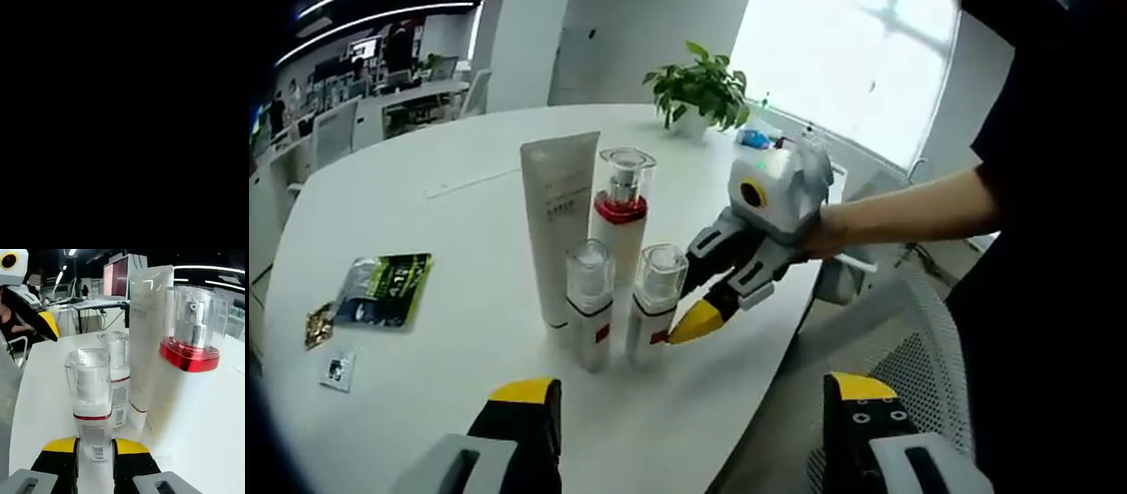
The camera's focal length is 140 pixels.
What is the depth value of the pump bottle at 191,329?
Answer:
0.077 meters
What distance is the tube at 149,333 from the camera at?
Answer:
0.124 meters
please estimate depth for the surface at 27,338
Answer:
1.273 meters
Does the camera see the surface at 174,366 at a greater distance than the surface at 18,439? Return a boolean.
Answer:
false
Depth to the surface at 199,390, please.
Answer:
0.086 meters
In this photo, does the surface at 47,323 lie less than 0.08 meters from the point the shot was taken from? Return a boolean.
Answer:
false
